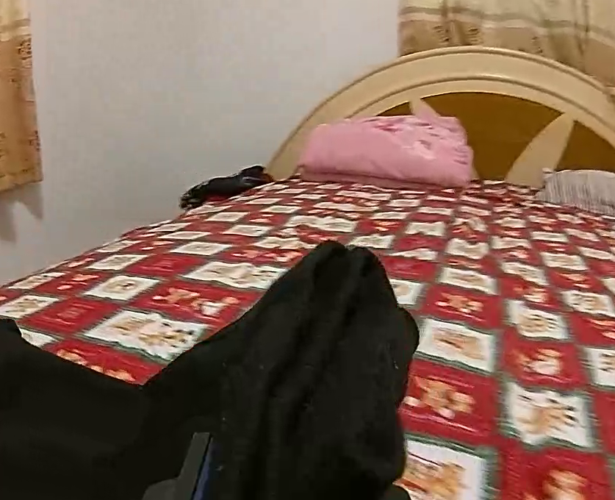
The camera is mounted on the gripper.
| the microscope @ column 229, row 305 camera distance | not in frame |
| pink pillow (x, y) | column 386, row 152 |
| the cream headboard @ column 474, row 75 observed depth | 5.3 feet |
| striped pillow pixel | column 613, row 193 |
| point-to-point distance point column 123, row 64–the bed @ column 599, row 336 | 6.4 feet |
